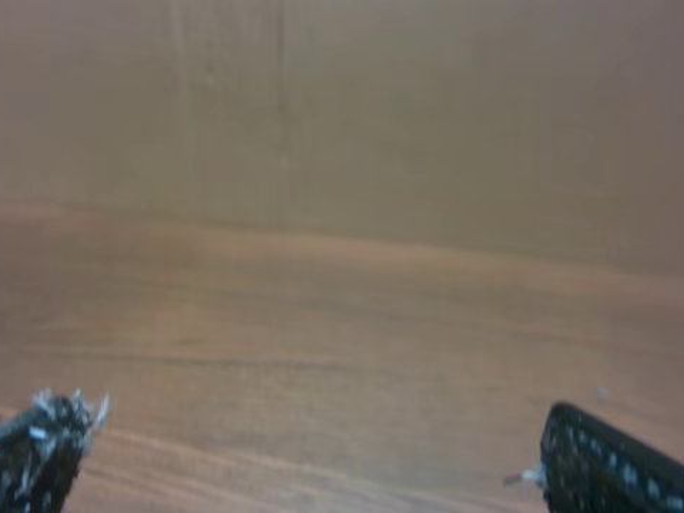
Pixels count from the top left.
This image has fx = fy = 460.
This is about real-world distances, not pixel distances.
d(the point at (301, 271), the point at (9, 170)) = 53 centimetres
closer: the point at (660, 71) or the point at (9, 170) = the point at (660, 71)
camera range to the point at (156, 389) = 44 centimetres
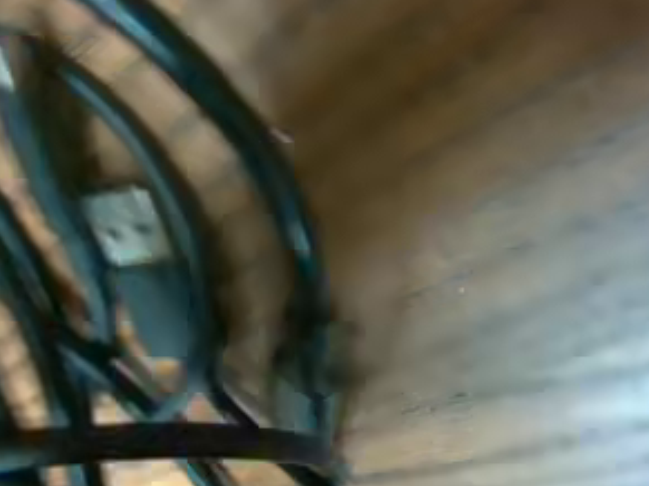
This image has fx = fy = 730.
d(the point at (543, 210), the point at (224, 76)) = 5 centimetres
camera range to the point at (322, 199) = 11 centimetres
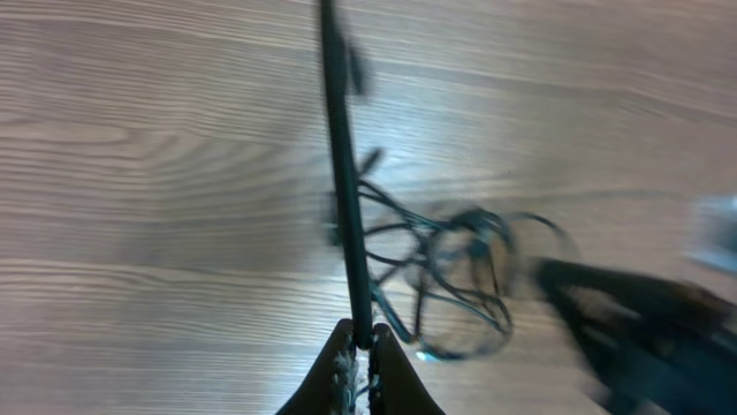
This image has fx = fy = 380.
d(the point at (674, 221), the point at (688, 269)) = 6 centimetres
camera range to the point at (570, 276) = 24 centimetres
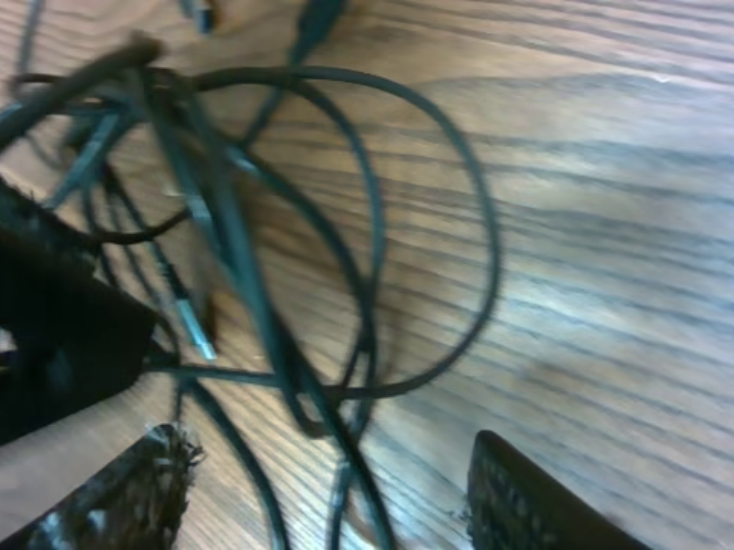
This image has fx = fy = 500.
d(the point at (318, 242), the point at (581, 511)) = 14 centimetres
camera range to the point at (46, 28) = 27 centimetres
